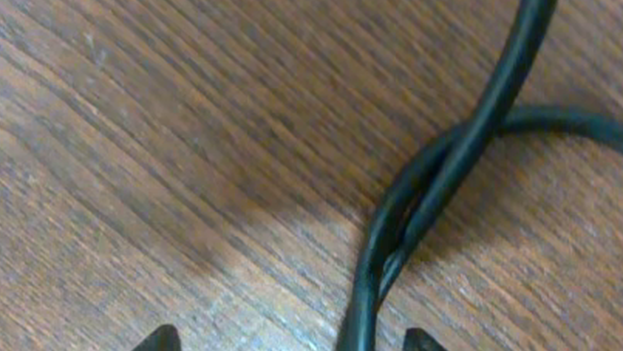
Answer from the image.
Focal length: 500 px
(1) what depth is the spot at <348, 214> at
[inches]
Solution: 4.5 in, roughly.
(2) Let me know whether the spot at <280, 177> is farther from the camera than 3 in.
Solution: yep
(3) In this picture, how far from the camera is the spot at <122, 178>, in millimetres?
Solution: It's about 110 mm away.
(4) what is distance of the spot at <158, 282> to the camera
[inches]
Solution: Roughly 4.5 in.
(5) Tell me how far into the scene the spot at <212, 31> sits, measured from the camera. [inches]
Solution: It's roughly 4.2 in from the lens.
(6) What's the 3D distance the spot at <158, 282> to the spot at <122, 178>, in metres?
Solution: About 0.025 m, straight-line.
